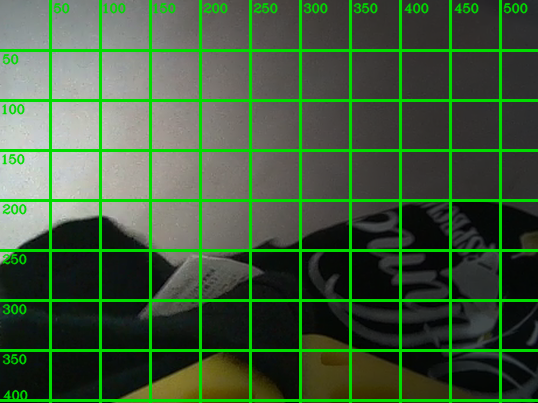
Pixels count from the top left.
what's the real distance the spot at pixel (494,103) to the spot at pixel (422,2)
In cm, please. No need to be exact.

~14 centimetres

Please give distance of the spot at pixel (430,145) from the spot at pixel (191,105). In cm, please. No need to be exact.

roughly 23 centimetres

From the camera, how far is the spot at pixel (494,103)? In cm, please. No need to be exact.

Close to 50 centimetres.

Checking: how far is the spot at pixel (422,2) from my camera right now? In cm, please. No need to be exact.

Close to 50 centimetres.

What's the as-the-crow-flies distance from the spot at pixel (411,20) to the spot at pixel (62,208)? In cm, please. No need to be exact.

I get 40 centimetres.

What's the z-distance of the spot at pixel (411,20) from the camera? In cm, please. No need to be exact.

Close to 48 centimetres.

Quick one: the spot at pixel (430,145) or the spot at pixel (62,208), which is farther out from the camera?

The spot at pixel (430,145), by depth.

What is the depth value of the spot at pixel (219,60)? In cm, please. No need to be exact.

The spot at pixel (219,60) sits about 36 centimetres away.

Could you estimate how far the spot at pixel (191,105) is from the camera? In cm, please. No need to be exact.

Estimated at 34 centimetres.

